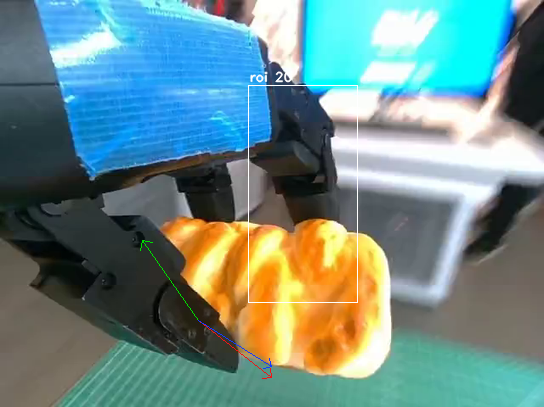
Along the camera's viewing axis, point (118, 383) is 29 cm out.
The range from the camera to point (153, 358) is 31 cm.
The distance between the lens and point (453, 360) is 32 cm.
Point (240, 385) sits 29 cm from the camera.
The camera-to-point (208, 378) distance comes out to 29 cm.
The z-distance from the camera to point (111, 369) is 30 cm.
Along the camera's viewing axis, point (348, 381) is 30 cm out.
